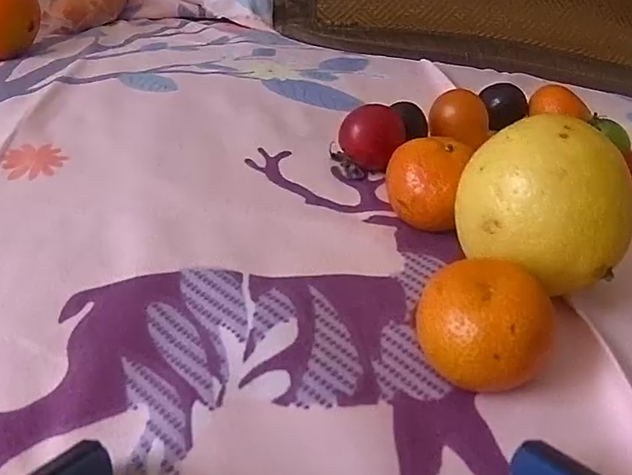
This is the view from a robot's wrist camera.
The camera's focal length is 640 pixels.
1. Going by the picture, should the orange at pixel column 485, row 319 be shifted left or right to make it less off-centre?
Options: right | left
left
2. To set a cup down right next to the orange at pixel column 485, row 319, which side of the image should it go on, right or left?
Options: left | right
right
